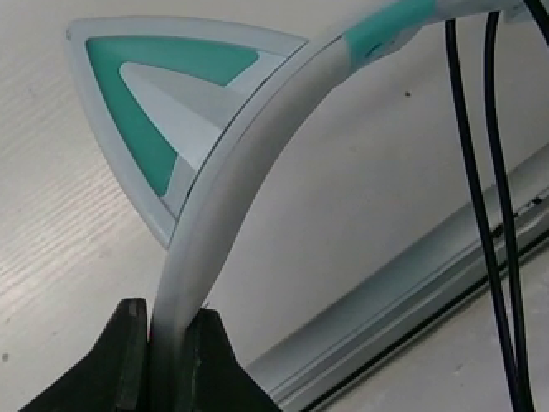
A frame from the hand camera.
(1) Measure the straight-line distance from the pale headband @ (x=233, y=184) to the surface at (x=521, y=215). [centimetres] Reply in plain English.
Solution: Going straight from the pale headband @ (x=233, y=184) to the surface at (x=521, y=215) covers 27.6 centimetres.
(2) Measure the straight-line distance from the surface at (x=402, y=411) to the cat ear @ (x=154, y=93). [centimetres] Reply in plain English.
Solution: Going straight from the surface at (x=402, y=411) to the cat ear @ (x=154, y=93) covers 27.0 centimetres.
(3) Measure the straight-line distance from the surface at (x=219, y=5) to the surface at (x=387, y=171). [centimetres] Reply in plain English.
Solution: Going straight from the surface at (x=219, y=5) to the surface at (x=387, y=171) covers 12.3 centimetres.
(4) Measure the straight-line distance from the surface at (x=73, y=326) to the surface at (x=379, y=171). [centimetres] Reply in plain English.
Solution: Going straight from the surface at (x=73, y=326) to the surface at (x=379, y=171) covers 18.2 centimetres.
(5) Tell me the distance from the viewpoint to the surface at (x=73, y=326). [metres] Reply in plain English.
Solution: The surface at (x=73, y=326) lies at roughly 0.335 metres from the camera.
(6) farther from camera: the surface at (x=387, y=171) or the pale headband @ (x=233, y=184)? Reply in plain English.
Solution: Seen from the camera, of the surface at (x=387, y=171) and the pale headband @ (x=233, y=184) the further one is the surface at (x=387, y=171).
